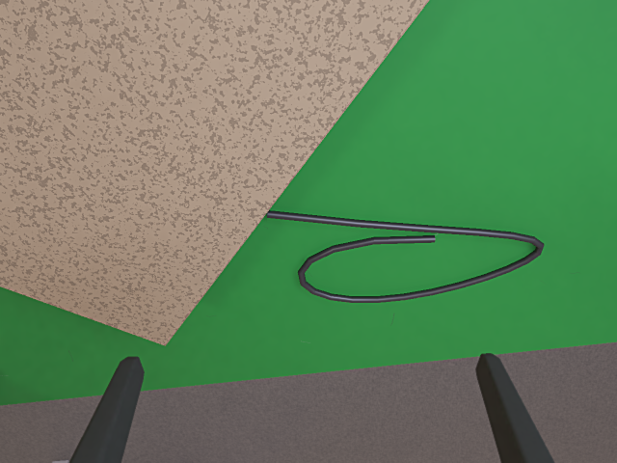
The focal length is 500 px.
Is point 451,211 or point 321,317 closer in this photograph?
point 451,211

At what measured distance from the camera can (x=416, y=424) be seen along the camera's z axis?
2041mm

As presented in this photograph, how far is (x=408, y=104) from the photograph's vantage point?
9.45 inches

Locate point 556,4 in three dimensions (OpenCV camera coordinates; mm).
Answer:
(105, -96, 211)

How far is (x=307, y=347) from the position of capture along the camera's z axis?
0.363 m

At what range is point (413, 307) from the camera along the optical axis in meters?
0.334

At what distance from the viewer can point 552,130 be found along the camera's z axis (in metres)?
0.249

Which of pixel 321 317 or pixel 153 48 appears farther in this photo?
pixel 321 317

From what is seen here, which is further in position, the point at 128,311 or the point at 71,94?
the point at 128,311

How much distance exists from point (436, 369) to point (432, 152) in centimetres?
167.4

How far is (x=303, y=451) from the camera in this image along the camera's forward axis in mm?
2190

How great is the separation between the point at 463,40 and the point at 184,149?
0.130m

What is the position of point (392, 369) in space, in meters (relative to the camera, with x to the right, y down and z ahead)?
(0.303, 0.497, 1.793)

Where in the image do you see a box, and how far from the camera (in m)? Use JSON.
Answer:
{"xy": [163, 138], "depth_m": 0.198}

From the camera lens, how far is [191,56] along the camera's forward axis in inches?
6.96

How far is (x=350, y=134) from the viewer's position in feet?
0.821

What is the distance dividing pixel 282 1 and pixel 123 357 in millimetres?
295

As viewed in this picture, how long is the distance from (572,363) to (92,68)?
6.412 ft
